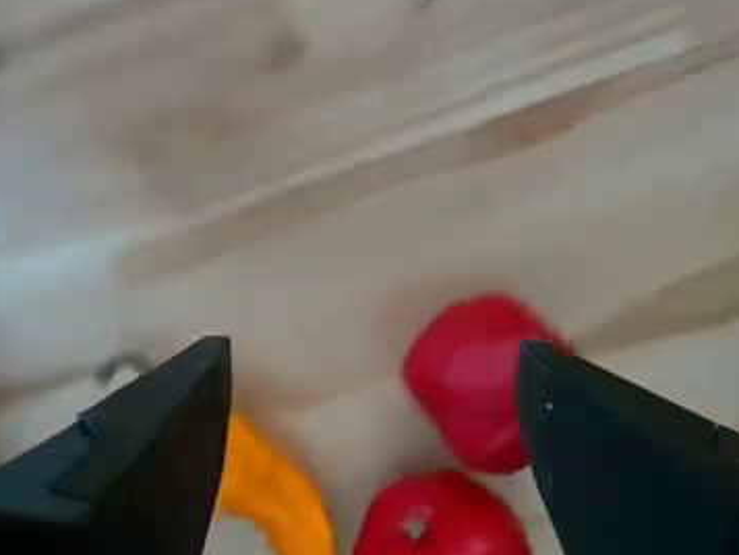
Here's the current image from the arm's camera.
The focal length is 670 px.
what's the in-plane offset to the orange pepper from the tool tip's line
left by 2.8 cm, down by 12.9 cm
